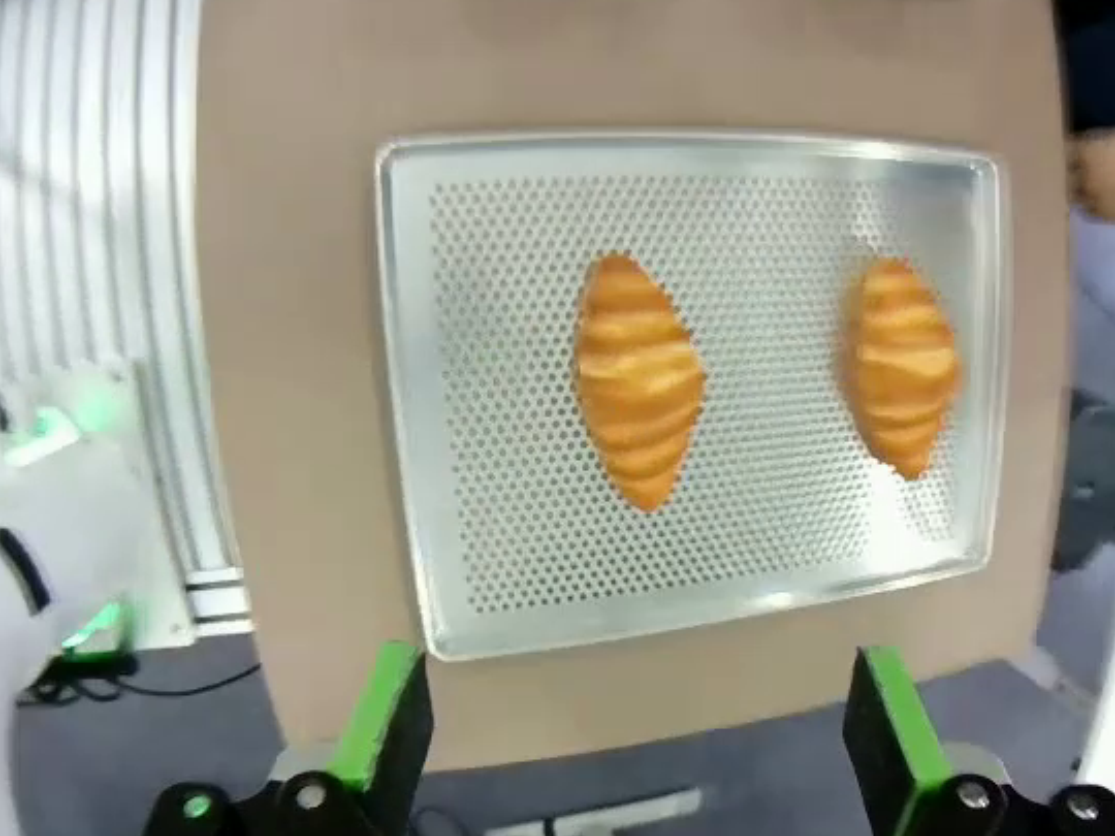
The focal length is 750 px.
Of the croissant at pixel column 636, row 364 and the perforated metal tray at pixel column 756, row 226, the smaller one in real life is the croissant.
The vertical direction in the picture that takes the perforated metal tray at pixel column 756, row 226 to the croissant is down.
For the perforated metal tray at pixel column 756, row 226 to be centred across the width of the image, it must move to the left.
